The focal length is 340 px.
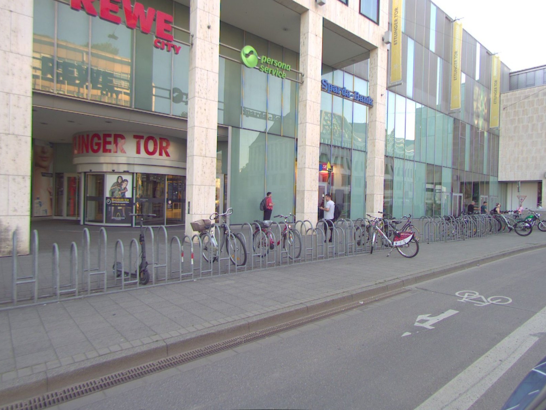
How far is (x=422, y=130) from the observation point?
88.6ft

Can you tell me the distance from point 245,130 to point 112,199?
6.82 meters

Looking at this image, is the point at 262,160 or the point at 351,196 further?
the point at 351,196

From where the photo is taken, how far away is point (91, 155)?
15.0 m

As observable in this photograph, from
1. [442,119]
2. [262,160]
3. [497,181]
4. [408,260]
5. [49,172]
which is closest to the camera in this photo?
[408,260]

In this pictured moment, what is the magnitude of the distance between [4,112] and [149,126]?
666 cm

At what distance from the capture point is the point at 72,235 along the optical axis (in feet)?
37.8

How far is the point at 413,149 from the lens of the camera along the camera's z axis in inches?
1031

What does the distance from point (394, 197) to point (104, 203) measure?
18902mm

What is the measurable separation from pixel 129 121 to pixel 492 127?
125 ft

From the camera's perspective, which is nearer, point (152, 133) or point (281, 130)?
point (152, 133)

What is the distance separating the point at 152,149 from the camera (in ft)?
50.1

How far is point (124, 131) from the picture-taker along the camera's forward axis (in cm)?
1482

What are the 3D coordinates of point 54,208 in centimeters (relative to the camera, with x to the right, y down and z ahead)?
(-1238, 19, 1914)

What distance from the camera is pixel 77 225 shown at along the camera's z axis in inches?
589

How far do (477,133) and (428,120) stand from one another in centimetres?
1812

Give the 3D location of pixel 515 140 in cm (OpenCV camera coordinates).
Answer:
(2720, -695, 3806)

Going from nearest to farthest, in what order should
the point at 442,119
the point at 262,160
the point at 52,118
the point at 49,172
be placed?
1. the point at 52,118
2. the point at 262,160
3. the point at 49,172
4. the point at 442,119

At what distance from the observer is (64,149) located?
1898 cm

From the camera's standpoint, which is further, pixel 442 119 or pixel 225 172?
pixel 442 119

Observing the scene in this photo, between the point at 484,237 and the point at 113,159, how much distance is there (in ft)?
53.5

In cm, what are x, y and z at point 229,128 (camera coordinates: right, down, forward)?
(-199, -338, 1548)

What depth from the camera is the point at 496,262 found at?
28.6ft
